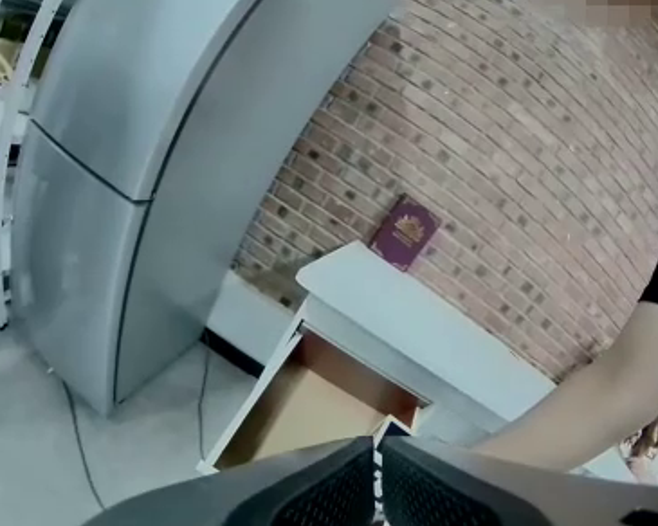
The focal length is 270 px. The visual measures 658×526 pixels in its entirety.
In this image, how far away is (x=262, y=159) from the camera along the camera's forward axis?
0.779m

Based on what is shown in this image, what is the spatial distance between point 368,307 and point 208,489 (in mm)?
427

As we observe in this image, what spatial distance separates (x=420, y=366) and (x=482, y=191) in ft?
2.346

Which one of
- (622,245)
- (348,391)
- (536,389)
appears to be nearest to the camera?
(348,391)

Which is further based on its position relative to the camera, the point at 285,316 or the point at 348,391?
the point at 285,316

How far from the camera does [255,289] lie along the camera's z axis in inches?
42.63

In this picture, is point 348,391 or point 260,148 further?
point 260,148

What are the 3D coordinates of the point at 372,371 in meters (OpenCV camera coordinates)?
(0.079, 0.205, 0.479)

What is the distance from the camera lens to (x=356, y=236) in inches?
38.04

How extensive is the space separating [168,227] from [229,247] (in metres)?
0.366

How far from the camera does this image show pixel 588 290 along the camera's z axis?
78.3 cm

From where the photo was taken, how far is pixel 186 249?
2.280 feet

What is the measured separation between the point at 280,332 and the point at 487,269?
83.4 cm

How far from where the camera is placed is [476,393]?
39.2 centimetres

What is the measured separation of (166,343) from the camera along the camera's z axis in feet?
2.772

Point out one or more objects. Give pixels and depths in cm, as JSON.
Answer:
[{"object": "brick wall", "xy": [512, 152], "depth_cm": 78.8}, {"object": "grey fridge", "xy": [168, 116], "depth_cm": 40.8}]

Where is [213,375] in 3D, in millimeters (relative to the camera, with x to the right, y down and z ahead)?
(-472, 434, 1007)

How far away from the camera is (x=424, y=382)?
0.415 m
